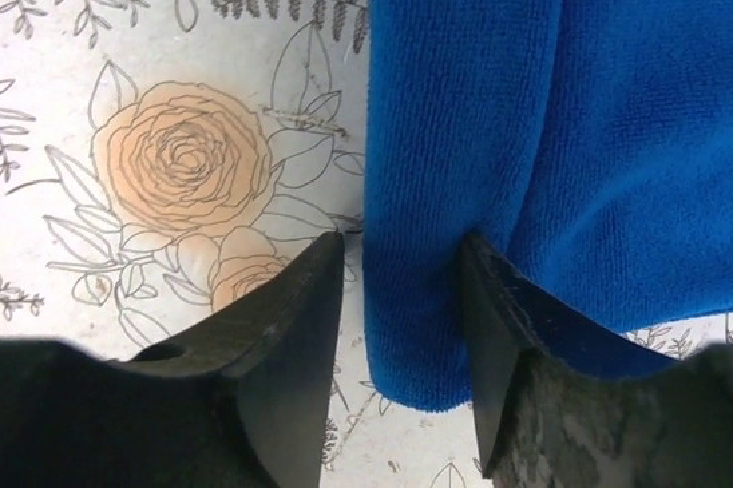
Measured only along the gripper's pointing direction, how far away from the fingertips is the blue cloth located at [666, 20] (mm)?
34 millimetres
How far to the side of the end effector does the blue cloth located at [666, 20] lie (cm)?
6.4 centimetres right
